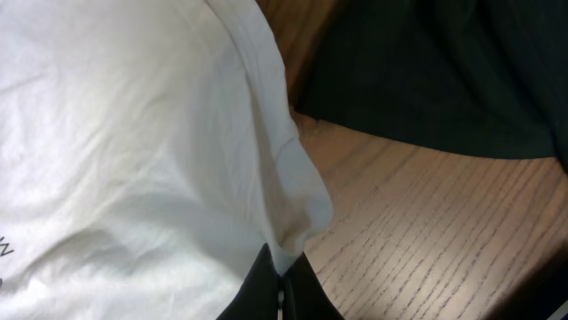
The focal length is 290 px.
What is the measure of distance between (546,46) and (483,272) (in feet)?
0.494

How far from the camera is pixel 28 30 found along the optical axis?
20.3 cm

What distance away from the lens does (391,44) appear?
0.191 meters

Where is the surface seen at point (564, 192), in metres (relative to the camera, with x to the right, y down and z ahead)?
(0.188, 0.022, 0.189)

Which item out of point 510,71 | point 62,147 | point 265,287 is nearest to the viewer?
point 265,287

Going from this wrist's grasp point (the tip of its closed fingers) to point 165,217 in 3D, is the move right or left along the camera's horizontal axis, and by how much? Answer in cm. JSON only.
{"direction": "left", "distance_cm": 8.3}

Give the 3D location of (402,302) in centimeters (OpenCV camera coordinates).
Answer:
(8.8, 10.4, 20.7)

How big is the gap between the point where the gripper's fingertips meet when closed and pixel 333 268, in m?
0.131

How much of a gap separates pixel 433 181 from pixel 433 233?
1.44 inches

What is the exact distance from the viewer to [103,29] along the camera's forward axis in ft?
0.659

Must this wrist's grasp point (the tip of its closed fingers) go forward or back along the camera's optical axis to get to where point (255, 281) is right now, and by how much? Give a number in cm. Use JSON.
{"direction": "back", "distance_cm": 2.8}

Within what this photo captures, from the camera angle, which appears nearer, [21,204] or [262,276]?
[262,276]

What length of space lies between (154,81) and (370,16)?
0.155 metres

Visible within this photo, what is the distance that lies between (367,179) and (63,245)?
0.773ft

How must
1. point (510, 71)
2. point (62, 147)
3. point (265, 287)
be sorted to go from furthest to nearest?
point (62, 147), point (510, 71), point (265, 287)

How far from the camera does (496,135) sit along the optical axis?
189mm

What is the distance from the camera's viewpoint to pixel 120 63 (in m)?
0.205

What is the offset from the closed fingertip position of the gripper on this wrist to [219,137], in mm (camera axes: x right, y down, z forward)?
(-41, -49, 97)

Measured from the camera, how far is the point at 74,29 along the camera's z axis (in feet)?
0.662

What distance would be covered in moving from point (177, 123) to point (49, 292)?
0.549 feet

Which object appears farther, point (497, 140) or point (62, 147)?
point (62, 147)

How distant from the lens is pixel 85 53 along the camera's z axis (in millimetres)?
205

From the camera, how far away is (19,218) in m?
0.222

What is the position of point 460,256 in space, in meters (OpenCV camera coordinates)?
(0.125, 0.068, 0.200)

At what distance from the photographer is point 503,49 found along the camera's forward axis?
0.590ft

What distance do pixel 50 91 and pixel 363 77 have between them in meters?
0.227

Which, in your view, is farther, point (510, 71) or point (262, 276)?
point (510, 71)
